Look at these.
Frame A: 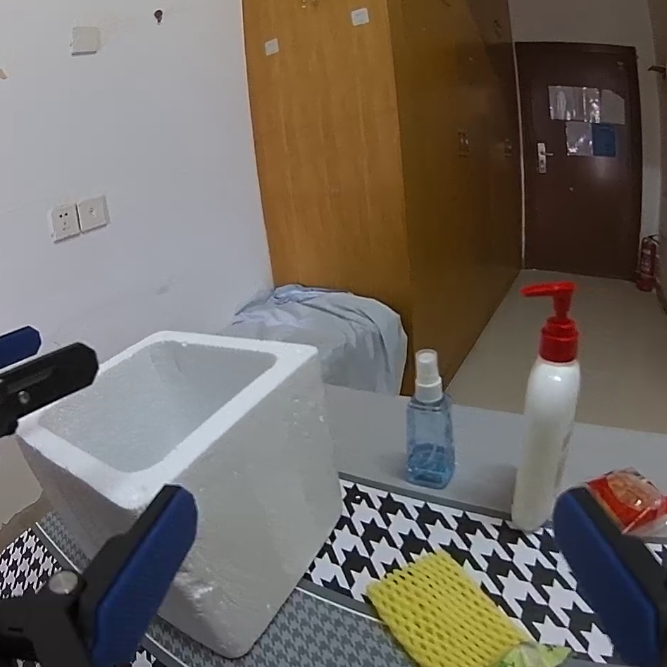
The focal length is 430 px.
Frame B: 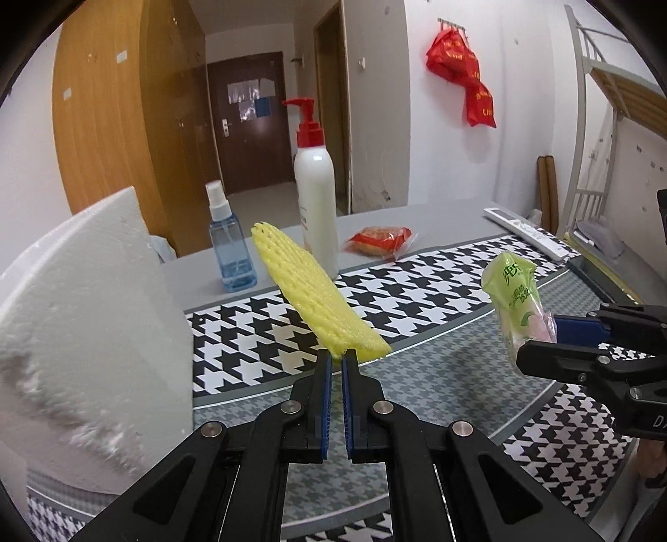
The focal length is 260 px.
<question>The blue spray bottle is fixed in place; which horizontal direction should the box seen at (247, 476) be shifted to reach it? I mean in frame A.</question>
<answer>right</answer>
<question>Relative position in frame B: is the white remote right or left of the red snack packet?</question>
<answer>right</answer>
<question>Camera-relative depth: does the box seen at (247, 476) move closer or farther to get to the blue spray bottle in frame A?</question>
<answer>farther</answer>
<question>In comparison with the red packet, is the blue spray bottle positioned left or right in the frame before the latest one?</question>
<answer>left</answer>
